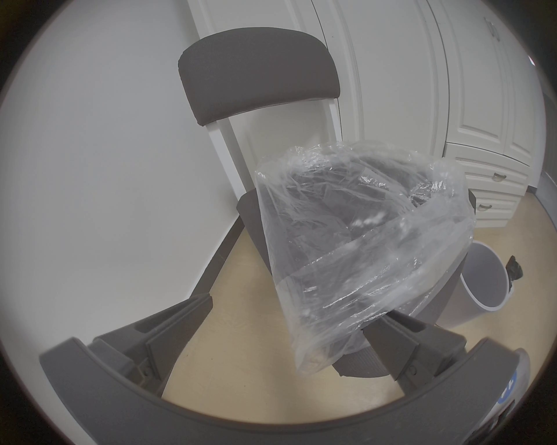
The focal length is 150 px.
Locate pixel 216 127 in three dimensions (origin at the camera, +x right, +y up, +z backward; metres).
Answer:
(-0.127, 0.199, -0.266)

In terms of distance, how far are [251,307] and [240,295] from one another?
81 mm

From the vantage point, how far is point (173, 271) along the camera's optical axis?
50.2 centimetres

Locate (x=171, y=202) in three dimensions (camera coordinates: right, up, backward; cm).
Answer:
(-41.5, 7.9, -50.6)

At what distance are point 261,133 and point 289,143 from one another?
0.369 feet

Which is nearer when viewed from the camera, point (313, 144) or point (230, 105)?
point (230, 105)

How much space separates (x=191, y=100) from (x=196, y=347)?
79.7 centimetres

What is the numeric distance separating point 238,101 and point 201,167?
497mm

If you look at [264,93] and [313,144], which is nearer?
[264,93]

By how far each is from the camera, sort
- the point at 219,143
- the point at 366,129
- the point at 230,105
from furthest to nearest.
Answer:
the point at 366,129, the point at 219,143, the point at 230,105

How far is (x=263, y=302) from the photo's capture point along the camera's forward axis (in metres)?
0.56

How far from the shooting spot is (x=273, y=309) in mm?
531

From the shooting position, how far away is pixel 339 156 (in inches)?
10.80

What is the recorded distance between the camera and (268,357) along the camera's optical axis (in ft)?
1.32

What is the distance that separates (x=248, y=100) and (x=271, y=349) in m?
0.70

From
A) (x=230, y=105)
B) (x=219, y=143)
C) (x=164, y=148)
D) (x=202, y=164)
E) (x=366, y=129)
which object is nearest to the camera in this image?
(x=230, y=105)

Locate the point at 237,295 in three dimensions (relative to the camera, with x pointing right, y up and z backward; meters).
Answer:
(-0.180, -0.320, -0.617)

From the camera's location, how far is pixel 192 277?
583mm

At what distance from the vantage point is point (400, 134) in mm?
369

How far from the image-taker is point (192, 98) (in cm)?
20.6

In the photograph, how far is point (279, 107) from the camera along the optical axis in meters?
0.43

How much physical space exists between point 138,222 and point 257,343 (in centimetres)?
58.3
